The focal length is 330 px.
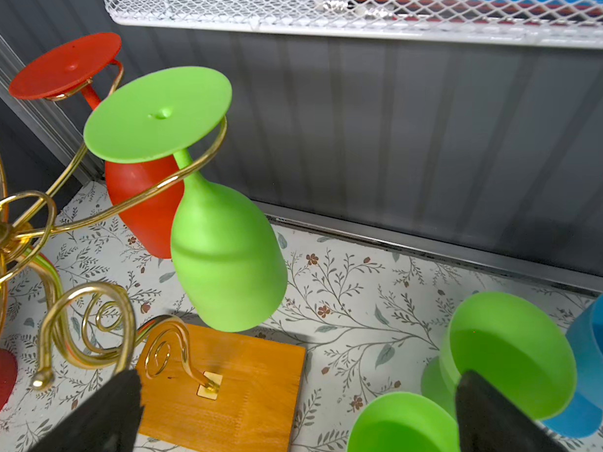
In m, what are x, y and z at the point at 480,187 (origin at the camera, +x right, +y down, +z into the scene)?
(0.216, -0.045, 0.398)

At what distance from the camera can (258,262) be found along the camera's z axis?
0.775 feet

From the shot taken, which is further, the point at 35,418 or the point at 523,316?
the point at 35,418

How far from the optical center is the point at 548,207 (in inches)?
15.20

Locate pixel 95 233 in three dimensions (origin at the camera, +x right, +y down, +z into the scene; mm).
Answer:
(-366, 11, 587)

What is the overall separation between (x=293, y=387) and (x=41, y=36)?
0.565 meters

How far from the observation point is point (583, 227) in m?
0.393

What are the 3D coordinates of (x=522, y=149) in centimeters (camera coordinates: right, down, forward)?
(22.7, -7.5, 33.8)

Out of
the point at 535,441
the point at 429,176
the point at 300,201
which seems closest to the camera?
the point at 535,441

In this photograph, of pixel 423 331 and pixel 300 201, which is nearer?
pixel 423 331

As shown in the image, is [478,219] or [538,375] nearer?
[538,375]

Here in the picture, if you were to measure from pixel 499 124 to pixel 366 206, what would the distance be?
215 mm

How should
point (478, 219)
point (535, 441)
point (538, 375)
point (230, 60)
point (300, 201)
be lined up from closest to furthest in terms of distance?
point (535, 441) → point (538, 375) → point (230, 60) → point (478, 219) → point (300, 201)

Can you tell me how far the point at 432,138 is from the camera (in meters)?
0.366

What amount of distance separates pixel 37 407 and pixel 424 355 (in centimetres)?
50.0

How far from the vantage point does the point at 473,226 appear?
45.8cm

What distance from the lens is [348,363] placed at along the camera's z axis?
421 mm

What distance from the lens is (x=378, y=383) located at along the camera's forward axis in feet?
1.325

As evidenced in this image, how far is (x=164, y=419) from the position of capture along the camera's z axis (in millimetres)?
401

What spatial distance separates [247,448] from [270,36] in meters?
0.413

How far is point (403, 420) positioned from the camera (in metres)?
0.276

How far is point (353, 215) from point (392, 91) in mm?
232

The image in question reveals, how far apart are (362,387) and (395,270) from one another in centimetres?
15.0
